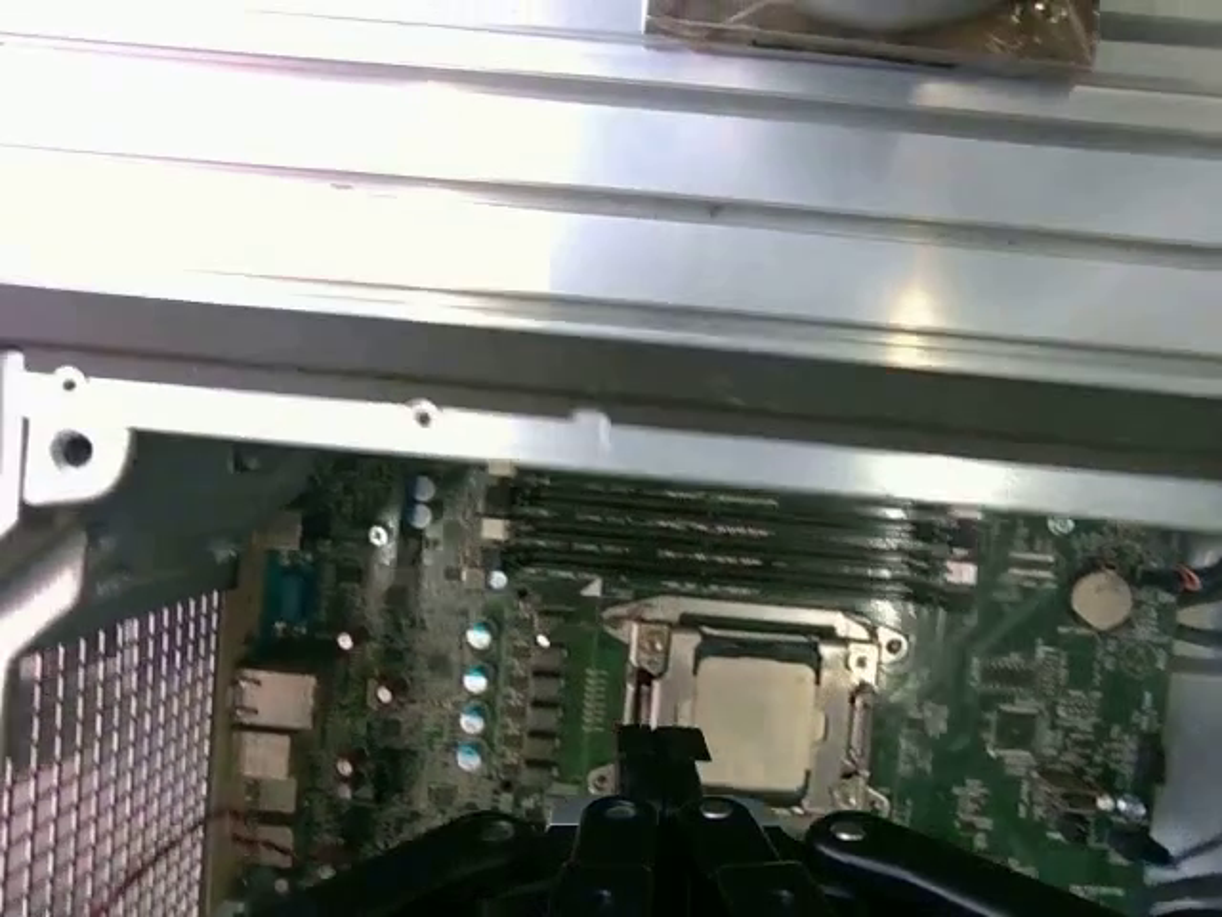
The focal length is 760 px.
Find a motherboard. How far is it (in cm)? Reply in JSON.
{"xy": [948, 669], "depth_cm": 25.9}
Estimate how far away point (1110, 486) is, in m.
0.105
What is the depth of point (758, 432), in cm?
10.5
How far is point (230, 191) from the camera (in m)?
0.265
